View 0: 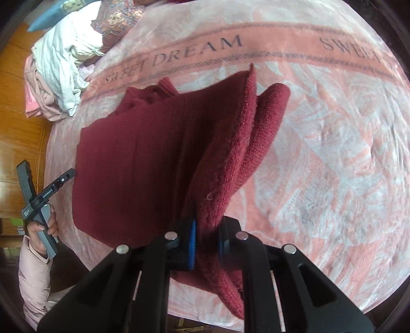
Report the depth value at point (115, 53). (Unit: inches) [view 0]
15.4 in.
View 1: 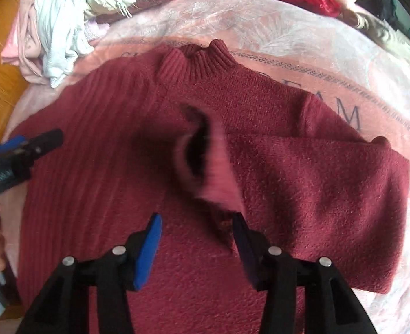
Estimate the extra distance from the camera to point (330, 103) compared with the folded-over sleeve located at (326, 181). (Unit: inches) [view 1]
1.4 in.
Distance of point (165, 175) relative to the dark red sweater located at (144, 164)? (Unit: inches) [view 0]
1.8 in.
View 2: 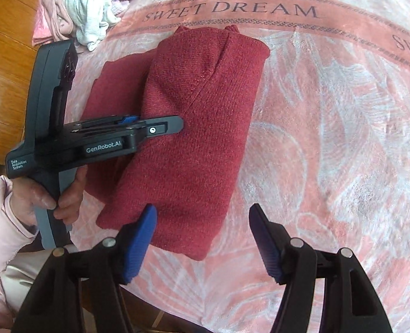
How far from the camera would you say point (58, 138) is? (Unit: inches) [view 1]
4.7 in.
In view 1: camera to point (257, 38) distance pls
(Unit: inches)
9.2 in.
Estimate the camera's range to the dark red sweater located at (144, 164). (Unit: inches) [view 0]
8.9 in.
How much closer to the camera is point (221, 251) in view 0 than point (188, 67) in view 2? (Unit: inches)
4.0 in.
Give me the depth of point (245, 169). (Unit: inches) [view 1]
6.1 in.
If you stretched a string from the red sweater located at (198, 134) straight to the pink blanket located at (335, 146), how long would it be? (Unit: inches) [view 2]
6.2 in.
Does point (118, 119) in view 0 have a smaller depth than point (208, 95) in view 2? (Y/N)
N.
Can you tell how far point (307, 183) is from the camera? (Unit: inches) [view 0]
6.7 in.
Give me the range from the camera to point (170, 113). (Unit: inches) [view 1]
7.7 in.
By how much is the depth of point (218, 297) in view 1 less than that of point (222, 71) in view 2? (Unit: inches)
1.5 in.
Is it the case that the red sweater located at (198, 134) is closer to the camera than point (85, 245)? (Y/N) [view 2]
Y.
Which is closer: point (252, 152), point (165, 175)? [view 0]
Point (252, 152).
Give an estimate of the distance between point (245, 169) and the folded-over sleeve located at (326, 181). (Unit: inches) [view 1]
3.2 in.
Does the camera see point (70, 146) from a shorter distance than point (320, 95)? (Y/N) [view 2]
Y.
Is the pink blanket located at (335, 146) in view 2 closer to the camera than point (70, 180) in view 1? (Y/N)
Y.
